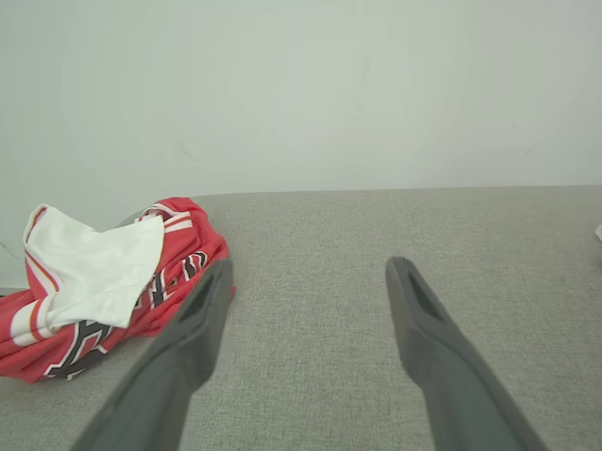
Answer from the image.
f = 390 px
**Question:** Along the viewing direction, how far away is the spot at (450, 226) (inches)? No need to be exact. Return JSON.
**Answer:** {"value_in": 15}

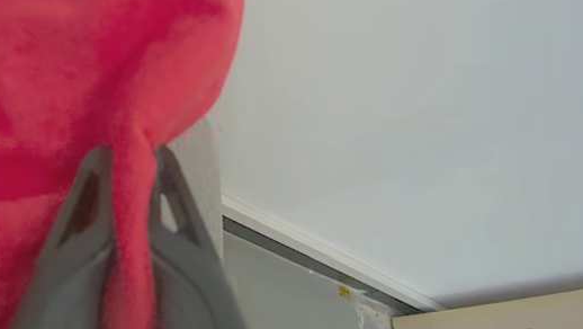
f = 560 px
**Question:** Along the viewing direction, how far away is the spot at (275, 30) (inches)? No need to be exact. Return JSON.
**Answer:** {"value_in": 17}

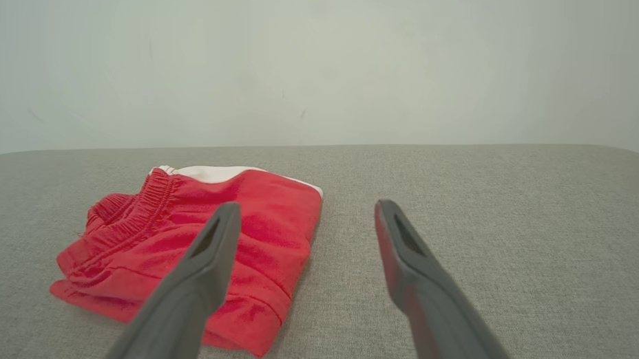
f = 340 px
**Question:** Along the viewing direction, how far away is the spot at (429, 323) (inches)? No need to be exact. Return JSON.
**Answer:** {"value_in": 3}

